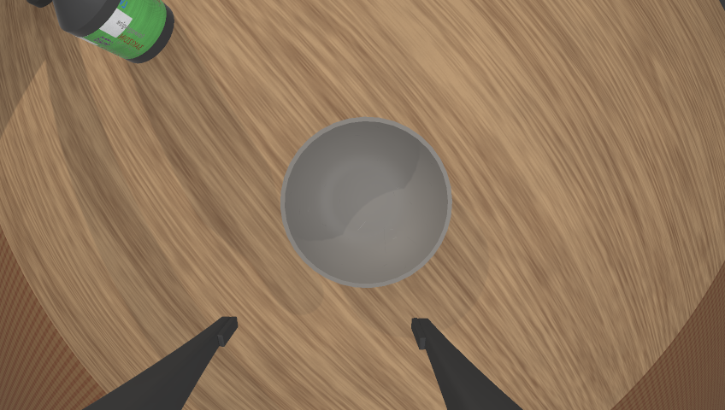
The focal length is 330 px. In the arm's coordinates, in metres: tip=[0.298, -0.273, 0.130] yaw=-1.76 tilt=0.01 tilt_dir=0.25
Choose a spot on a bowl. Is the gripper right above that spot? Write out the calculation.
Bowl: at (366, 202)
Spot straight below the gripper: (334, 263)
Error right in the image ≈ 0.023 m
Error up in the image ≈ 0.041 m
Image right, in the arm's axes = (cos(yaw), sin(yaw)) = (cos(-1.76), sin(-1.76)) = (-0.188, -0.982)
Image up, in the arm's axes = (-sin(yaw), cos(yaw)) = (0.982, -0.188)
Move = error right × image right + error up × image up = 0.023 × (-0.188, -0.982) + 0.041 × (0.982, -0.188) = (0.036, -0.030) m
Target = tip + move = (0.298, -0.273) + (0.036, -0.030) = (0.334, -0.303) m
Length of the move = √(0.036² + (-0.030)²) = 0.047 m
Lined up (within 0.02 m)? 0.047 ≥ 0.02, so no
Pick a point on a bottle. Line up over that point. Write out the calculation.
Bottle: at (119, 25)
Spot straight below the gripper: (334, 263)
Error right in the image ≈ -0.152 m
Error up in the image ≈ 0.173 m
Image right, in the arm's axes = (cos(yaw), sin(yaw)) = (cos(-1.76), sin(-1.76)) = (-0.188, -0.982)
Image up, in the arm's axes = (-sin(yaw), cos(yaw)) = (0.982, -0.188)
Move = error right × image right + error up × image up = -0.152 × (-0.188, -0.982) + 0.173 × (0.982, -0.188) = (0.198, 0.117) m
Target = tip + move = (0.298, -0.273) + (0.198, 0.117) = (0.496, -0.156) m
Length of the move = √(0.198² + 0.117²) = 0.230 m
Lined up to begin with (within 0.02 m)? 0.230 ≥ 0.02, so no
